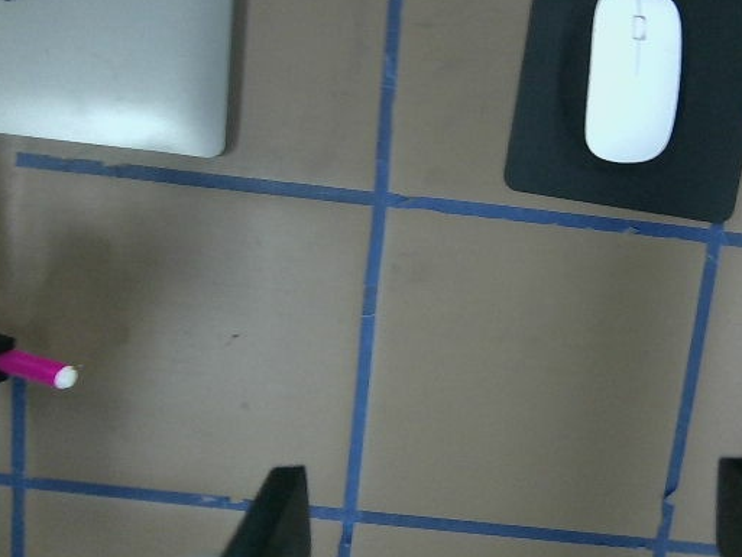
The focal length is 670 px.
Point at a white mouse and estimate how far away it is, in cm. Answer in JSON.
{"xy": [634, 78], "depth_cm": 42.9}
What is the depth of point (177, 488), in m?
0.50
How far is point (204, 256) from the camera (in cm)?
47.0
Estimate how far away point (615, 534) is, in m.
0.51
